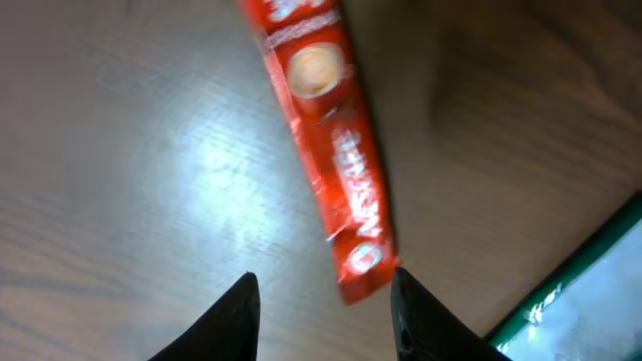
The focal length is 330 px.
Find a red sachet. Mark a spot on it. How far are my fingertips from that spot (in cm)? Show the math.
Where the fingertips would meet: at (317, 298), depth ≈ 9.5 cm
Red sachet: at (326, 140), depth ≈ 12.7 cm
Forward = object depth - fingertip depth = 12.7 - 9.5 = 3.2 cm
Right of the fingertips ≈ 0.4 cm
Down from the fingertips ≈ -5.0 cm
Total distance = √(forward² + right² + down²) = √(3.2² + 0.4² + (-5.0)²) = 5.9 cm
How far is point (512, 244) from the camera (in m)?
0.15
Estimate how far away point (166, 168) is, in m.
0.15
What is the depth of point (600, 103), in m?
0.12
